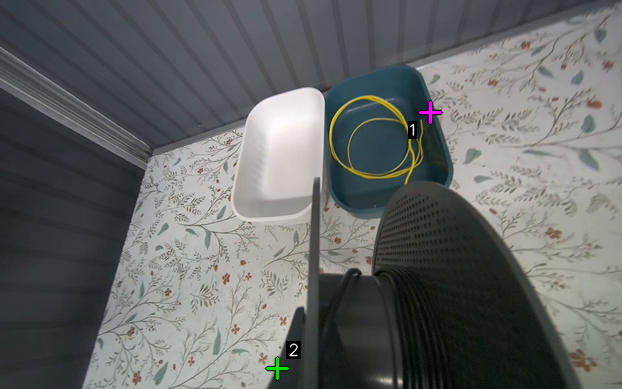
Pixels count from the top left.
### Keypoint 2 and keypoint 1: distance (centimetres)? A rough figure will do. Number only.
35

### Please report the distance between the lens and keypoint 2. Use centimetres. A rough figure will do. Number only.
6

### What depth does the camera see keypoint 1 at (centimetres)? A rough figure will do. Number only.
32

